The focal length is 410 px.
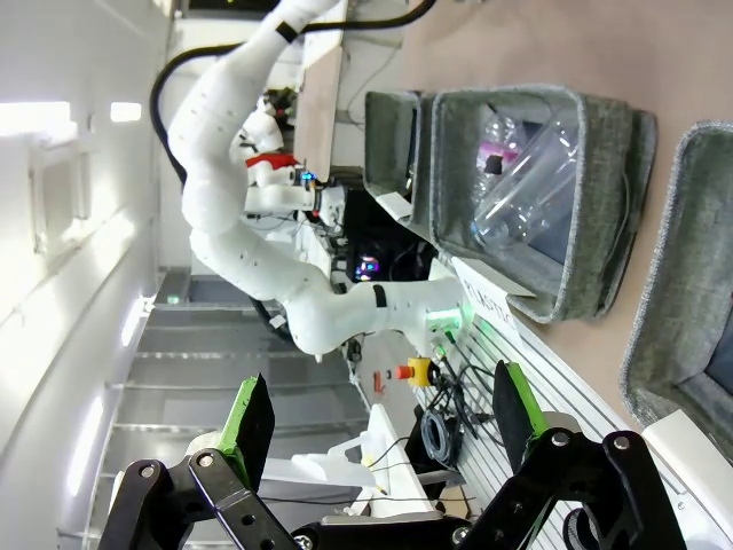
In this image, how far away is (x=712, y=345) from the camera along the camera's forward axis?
0.847 feet

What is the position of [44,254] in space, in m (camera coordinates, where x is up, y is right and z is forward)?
(0.184, -2.066, 2.121)

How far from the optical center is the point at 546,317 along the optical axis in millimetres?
368

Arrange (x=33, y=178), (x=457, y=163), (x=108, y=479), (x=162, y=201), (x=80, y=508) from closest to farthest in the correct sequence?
1. (x=457, y=163)
2. (x=33, y=178)
3. (x=80, y=508)
4. (x=108, y=479)
5. (x=162, y=201)

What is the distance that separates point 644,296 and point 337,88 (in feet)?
5.530

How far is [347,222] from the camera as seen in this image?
1901 mm

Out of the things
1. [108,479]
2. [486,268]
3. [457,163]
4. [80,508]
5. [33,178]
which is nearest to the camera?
[486,268]

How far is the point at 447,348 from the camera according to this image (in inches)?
36.22

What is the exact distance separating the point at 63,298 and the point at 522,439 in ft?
10.387

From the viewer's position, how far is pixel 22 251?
72.45 inches

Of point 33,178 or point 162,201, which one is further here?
point 162,201

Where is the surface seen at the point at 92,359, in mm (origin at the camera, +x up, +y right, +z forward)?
(-630, -2287, 2941)

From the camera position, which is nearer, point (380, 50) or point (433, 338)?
point (433, 338)

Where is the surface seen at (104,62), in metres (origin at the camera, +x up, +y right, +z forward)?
(1.858, -2.196, 2.678)

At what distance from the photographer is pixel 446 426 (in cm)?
91.9

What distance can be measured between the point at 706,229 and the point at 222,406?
151.53 inches

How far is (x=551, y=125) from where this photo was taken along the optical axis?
0.449 m

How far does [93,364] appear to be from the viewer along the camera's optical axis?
294.2 centimetres

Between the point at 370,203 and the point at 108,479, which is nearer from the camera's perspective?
the point at 370,203

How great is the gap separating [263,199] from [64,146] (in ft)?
5.743

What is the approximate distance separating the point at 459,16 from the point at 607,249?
1.828 feet

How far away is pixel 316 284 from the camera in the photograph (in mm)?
826

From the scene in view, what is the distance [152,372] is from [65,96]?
263.0 centimetres
